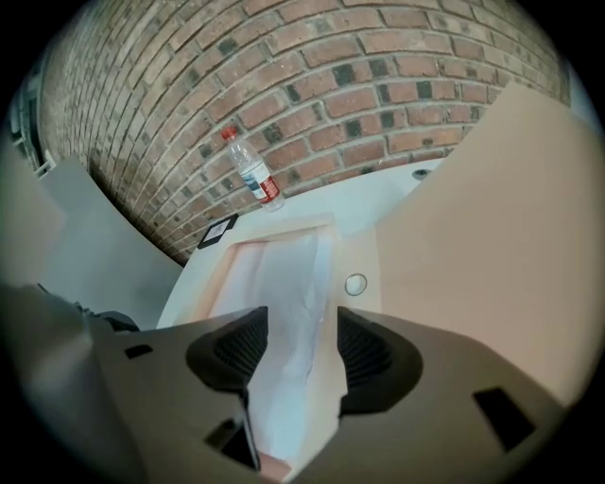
- please estimate depth for the red cap seen at (229, 133)
Answer absent if you can't see it.
- 244mm
- Tell me which of point (302, 270) and point (205, 215) is more distant from the lens.
- Point (205, 215)
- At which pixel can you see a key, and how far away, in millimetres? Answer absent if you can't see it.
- absent
- Hey, which is nearer the camera, point (299, 320) or point (181, 147)?
- Point (299, 320)
